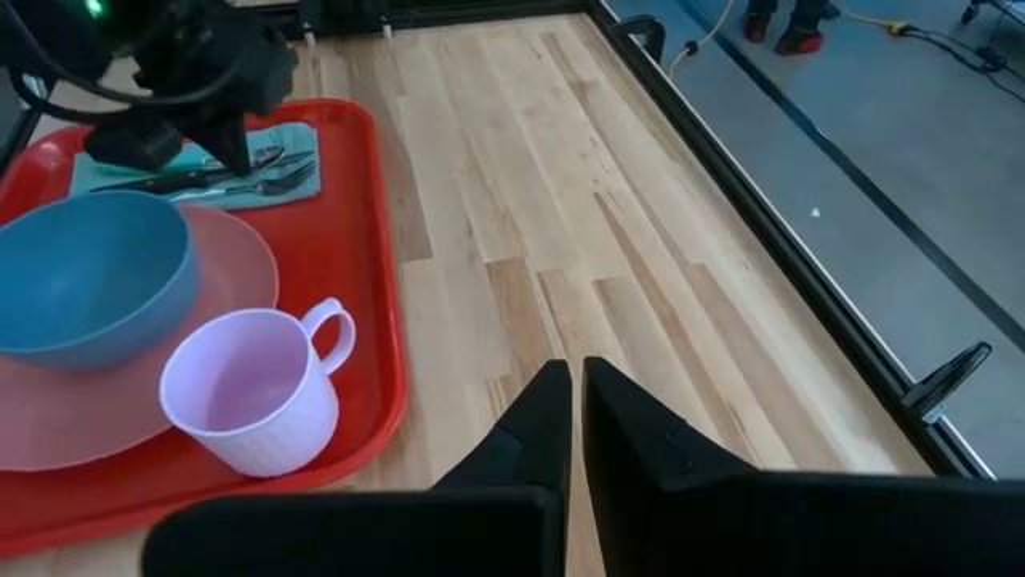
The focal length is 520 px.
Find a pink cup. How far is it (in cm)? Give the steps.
Position in the image: (247, 391)
Edge pixels: (250, 310), (272, 474)
Span in pixels = √((272 - 250)² + (474 - 310)²) = 165 px
Physical span ≈ 10.5 cm
Depth = focal length × physical span / span in pixels = 520 × 10.5 / 165 = 33.1 cm
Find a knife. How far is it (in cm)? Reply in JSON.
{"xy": [194, 178], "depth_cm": 52.9}
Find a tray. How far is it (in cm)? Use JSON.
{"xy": [87, 502], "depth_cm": 33.7}
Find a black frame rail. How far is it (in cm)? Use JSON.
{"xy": [920, 423], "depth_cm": 38.6}
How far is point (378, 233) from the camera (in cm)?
47.8
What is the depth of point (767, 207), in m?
0.533
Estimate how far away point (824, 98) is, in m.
2.312
